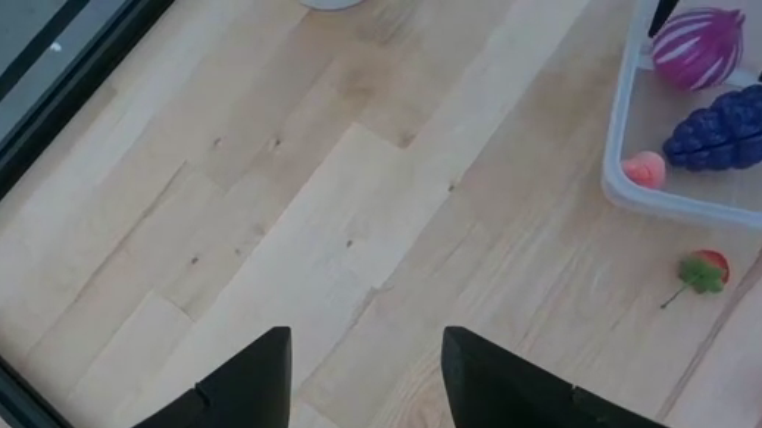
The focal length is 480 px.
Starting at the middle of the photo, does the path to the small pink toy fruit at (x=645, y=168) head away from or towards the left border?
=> away from
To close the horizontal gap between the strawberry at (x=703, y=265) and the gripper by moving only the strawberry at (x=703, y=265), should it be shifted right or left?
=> left
